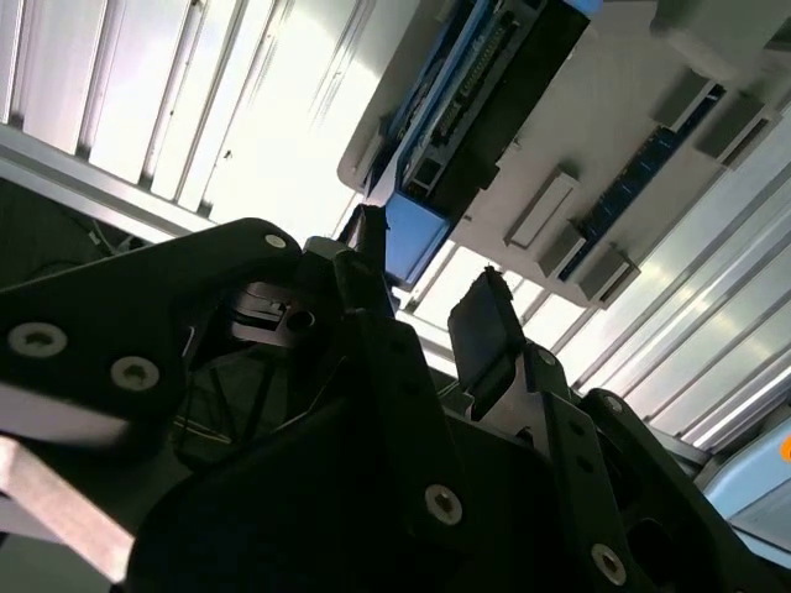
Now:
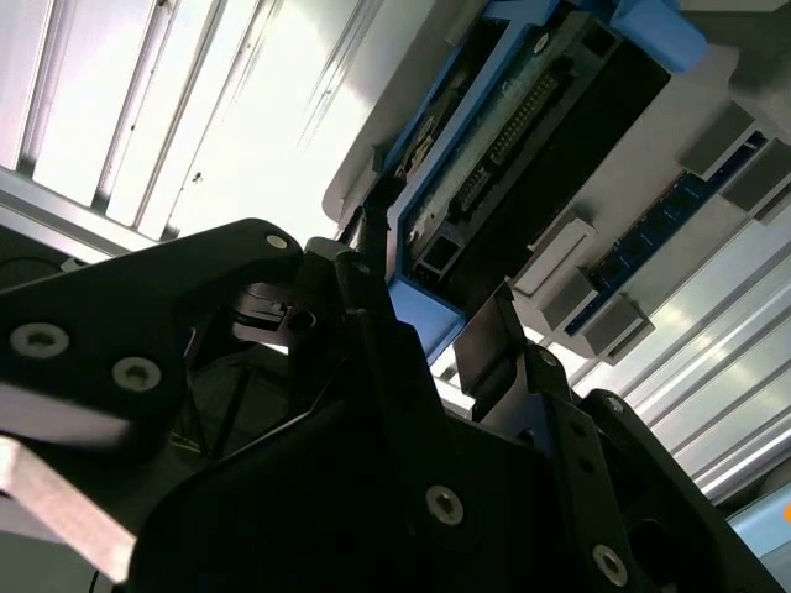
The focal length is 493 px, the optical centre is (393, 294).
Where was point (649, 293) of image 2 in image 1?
[636, 242]
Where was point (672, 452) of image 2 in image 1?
[672, 399]
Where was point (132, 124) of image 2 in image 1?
[171, 109]
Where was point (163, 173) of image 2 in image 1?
[199, 152]
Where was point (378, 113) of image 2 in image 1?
[383, 86]
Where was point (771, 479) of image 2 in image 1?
[770, 420]
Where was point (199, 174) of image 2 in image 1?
[229, 152]
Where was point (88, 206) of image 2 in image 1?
[135, 184]
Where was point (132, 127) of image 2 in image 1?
[171, 113]
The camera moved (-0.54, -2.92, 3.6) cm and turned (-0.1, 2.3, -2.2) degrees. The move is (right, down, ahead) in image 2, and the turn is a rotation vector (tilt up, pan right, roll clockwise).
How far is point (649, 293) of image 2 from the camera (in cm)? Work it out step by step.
Match in image 1: (636, 242)
Lens distortion: small
Without the rotation = (636, 242) rotated by (0.1, -2.3, 2.2) degrees = (614, 251)
Parallax in y = 251 − 293 = -42 px
Pixels from centre = 251 − 294 = -43 px
Depth = (focal length × move down − pixels from centre × move ahead) ÷ parallax = (493 × (-2.92) − (-43) × 3.6) ÷ (-42) = (-1439.56 − (-154.8)) ÷ (-42) = -1284.76 ÷ (-42) = 30.6 cm
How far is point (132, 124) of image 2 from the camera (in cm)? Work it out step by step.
Match in image 1: (171, 109)
Lens distortion: small
Without the rotation = (171, 109) rotated by (0.1, -2.3, 2.2) degrees = (154, 96)
Parallax in y = 96 − 124 = -28 px
Pixels from centre = 96 − 294 = -198 px
Depth = (focal length × move down − pixels from centre × move ahead) ÷ parallax = (493 × (-2.92) − (-198) × 3.6) ÷ (-28) = (-1439.56 − (-712.8)) ÷ (-28) = -726.76 ÷ (-28) = 26.0 cm
